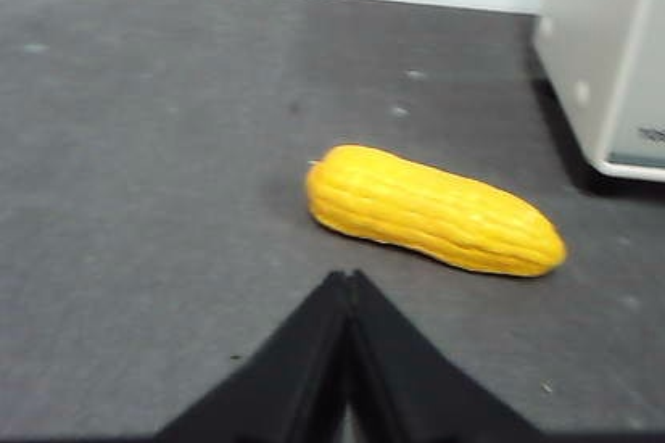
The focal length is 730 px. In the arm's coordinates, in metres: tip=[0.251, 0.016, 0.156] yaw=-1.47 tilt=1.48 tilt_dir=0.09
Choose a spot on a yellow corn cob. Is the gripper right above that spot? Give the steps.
Yellow corn cob: pixel (367, 194)
Spot straight below the gripper: below the picture
Error right in the picture ≈ 0.022 m
Error up in the picture ≈ 0.226 m
Picture right, in the arm's axes = (cos(yaw), sin(yaw)) = (cos(-1.47), sin(-1.47)) = (0.101, -0.995)
Picture up, in the arm's axes = (-sin(yaw), cos(yaw)) = (0.995, 0.101)
Move = error right × picture right + error up × picture up = 0.022 × (0.101, -0.995) + 0.226 × (0.995, 0.101) = (0.227, 0.001) m
Goal = tip + move = (0.251, 0.016) + (0.227, 0.001) = (0.478, 0.017) m
Length of the move = √(0.227² + 0.001²) = 0.227 m
Lined up (within 0.02 m)? 0.227 ≥ 0.02, so no
